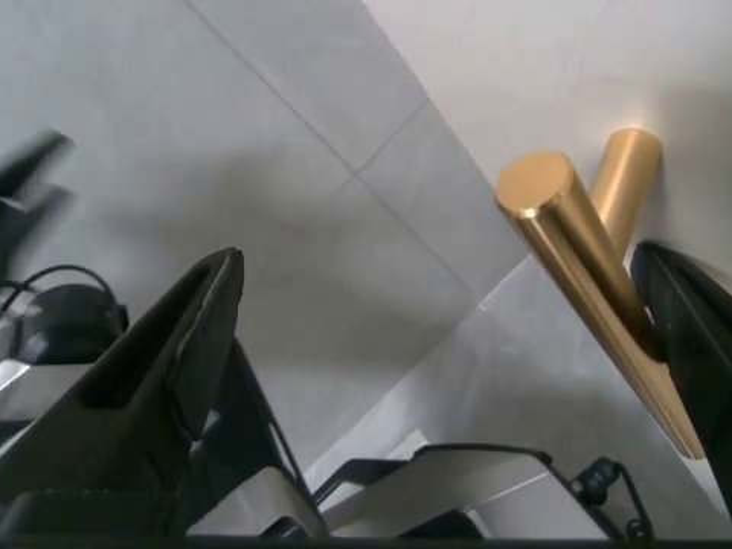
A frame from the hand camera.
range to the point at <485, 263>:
84 centimetres
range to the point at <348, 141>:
66 centimetres
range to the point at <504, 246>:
83 centimetres
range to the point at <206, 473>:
48 centimetres
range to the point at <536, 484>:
58 centimetres
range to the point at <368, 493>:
67 centimetres
